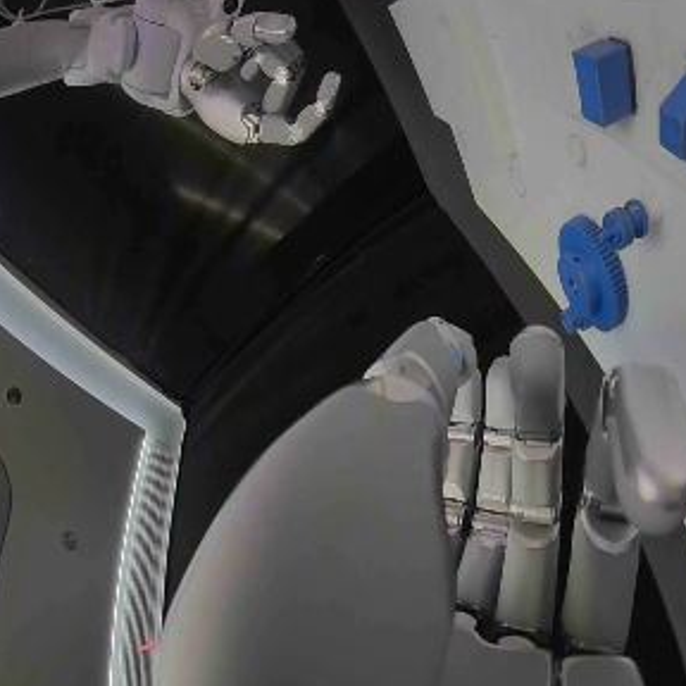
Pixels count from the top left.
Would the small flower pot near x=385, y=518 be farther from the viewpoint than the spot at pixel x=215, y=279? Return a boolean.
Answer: not in frame
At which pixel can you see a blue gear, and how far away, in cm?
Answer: x=591, y=258, 14 cm
